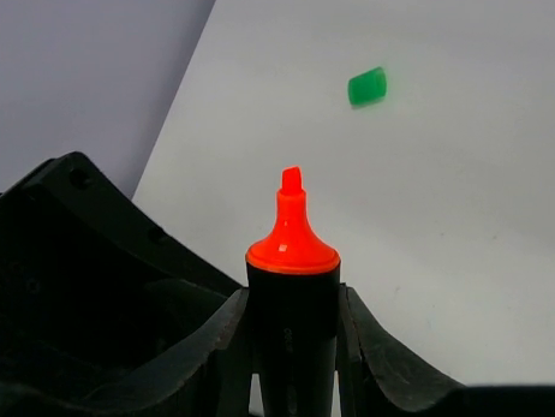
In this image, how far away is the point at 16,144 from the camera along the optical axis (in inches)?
23.64

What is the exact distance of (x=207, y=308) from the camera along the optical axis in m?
0.17

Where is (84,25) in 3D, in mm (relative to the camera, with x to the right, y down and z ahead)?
(-226, -214, 588)

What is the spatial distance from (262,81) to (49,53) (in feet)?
0.84

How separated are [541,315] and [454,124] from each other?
0.494ft

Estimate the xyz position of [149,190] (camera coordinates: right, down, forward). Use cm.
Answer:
(-17.0, -2.3, 65.2)

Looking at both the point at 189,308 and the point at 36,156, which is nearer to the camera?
the point at 189,308

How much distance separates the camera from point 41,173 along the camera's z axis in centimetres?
16.1

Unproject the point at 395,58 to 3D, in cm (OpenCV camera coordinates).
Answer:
(10.0, -12.7, 40.2)

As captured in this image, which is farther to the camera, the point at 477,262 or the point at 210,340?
the point at 477,262

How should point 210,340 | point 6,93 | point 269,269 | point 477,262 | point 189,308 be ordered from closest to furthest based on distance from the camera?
point 210,340 → point 269,269 → point 189,308 → point 477,262 → point 6,93

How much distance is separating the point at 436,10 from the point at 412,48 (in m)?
0.04

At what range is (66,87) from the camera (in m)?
0.60

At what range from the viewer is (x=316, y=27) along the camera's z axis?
1.588ft

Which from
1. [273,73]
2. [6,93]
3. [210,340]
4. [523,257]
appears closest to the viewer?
[210,340]

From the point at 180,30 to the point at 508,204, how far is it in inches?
19.78

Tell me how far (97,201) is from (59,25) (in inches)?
19.57

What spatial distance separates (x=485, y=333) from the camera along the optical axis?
0.30 metres

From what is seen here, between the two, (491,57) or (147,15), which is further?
(147,15)

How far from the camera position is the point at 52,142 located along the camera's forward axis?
2.040 feet

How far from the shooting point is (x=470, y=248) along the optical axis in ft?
1.04

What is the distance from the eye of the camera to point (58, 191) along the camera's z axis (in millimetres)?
157

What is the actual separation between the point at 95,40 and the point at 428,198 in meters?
0.46
